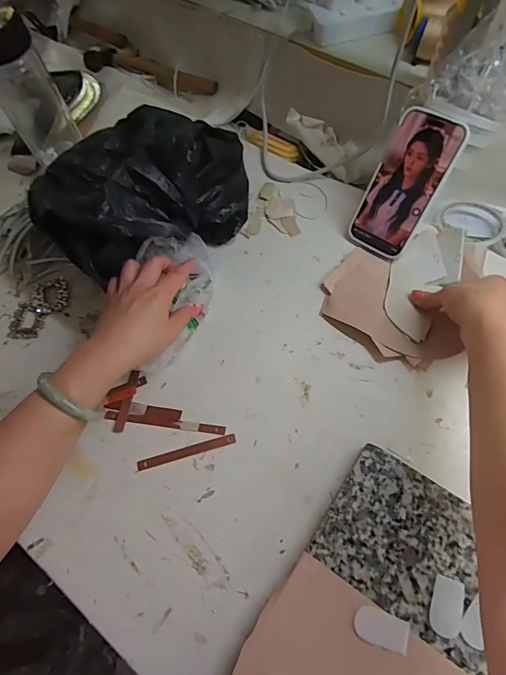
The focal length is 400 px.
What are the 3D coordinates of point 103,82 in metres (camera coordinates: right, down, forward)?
(-0.285, -0.487, 0.764)

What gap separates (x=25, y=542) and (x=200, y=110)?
28.72 inches

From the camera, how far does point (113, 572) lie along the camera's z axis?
39.1 cm

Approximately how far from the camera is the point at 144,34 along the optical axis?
836 millimetres

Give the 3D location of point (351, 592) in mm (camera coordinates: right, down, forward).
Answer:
(86, 223, 350)

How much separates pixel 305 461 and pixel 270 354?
0.131m

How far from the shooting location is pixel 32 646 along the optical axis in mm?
935

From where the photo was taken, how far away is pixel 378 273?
1.711ft

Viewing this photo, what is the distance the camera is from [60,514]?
418 mm

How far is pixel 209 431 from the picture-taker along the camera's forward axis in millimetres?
448

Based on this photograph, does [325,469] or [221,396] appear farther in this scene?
[221,396]

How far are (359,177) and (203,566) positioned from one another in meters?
0.578

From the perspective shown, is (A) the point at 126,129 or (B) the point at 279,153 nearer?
(A) the point at 126,129

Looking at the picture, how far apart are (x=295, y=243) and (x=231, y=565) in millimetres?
399

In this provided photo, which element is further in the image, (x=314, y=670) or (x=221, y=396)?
(x=221, y=396)

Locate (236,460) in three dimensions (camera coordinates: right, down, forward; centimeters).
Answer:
(-1.8, 13.3, 43.4)

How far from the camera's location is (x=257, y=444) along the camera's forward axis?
43.9 centimetres

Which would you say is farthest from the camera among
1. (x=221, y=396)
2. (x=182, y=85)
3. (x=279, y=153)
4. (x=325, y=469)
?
(x=182, y=85)

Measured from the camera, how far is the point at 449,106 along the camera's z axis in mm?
462

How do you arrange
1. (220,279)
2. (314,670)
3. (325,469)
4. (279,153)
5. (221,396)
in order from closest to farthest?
(314,670) → (325,469) → (221,396) → (220,279) → (279,153)

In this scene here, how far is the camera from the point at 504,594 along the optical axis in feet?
0.758

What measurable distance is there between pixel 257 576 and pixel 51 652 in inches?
35.31

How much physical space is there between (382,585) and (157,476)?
24.0 centimetres
